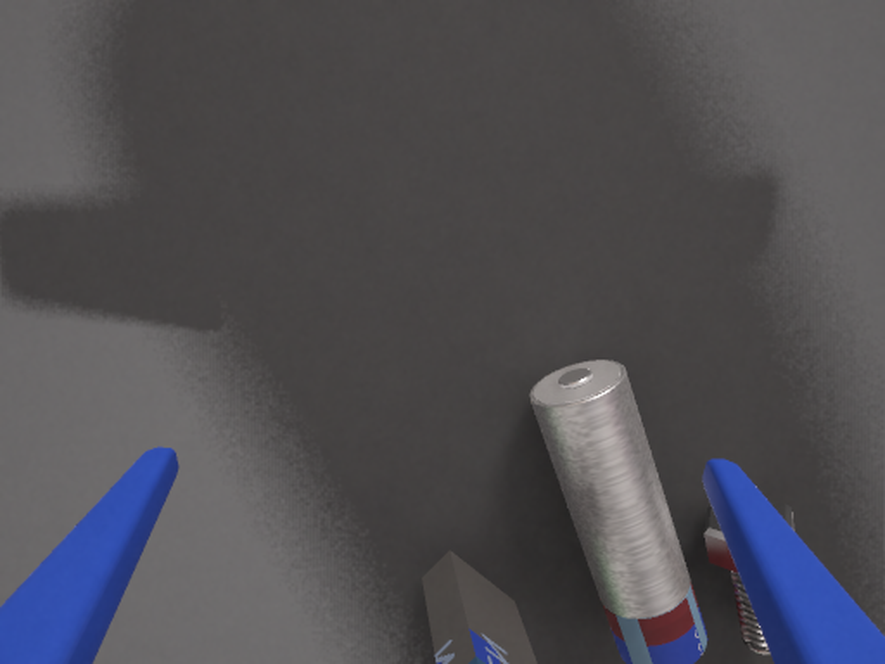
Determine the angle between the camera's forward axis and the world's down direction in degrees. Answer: 16°
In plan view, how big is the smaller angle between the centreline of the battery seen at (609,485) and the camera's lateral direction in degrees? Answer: 70°
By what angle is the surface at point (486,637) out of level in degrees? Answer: 90°
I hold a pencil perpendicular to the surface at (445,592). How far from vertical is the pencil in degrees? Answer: 90°
